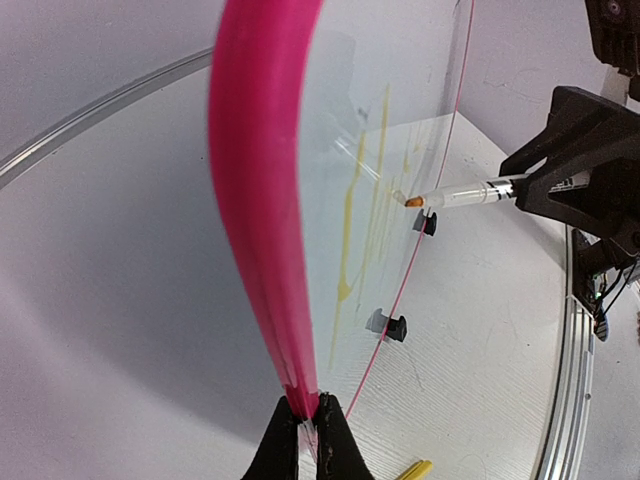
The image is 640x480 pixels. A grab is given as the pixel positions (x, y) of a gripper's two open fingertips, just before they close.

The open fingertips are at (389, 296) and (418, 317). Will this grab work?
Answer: No

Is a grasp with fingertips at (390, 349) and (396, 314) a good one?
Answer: Yes

